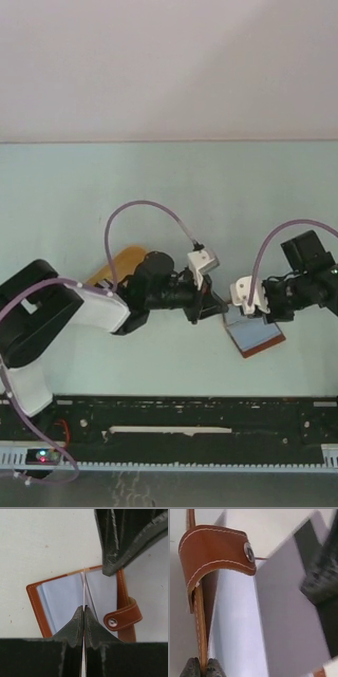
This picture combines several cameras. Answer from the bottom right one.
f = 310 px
farther from viewpoint the brown strap at column 214, row 551 vs the thin grey credit card at column 294, row 620: thin grey credit card
viewer distance to pixel column 201, row 549 (inches): 5.0
pixel column 315, row 659 depth (from camera) (inches): 5.2
closest to lens, pixel column 288, row 606 or pixel column 329, row 651: pixel column 329, row 651
the brown strap at column 214, row 551 distance from the thin grey credit card at column 294, row 620 (inches): 2.1
pixel column 201, row 549 to pixel column 329, row 651 straight line (inches): 2.6
pixel column 249, row 546 distance from lens (inches): 5.6
distance camera to pixel column 265, row 603 (inches): 7.0
